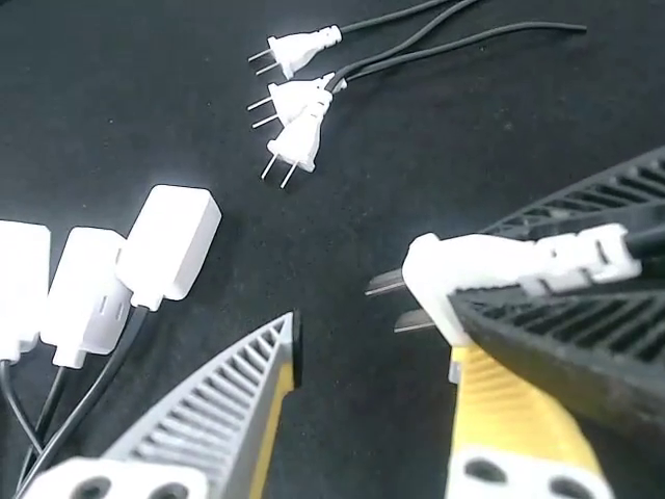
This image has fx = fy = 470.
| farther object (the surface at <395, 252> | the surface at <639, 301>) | The surface at <395, 252>. |
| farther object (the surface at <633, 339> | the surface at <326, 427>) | The surface at <326, 427>. |
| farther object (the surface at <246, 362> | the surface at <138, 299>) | The surface at <138, 299>. |
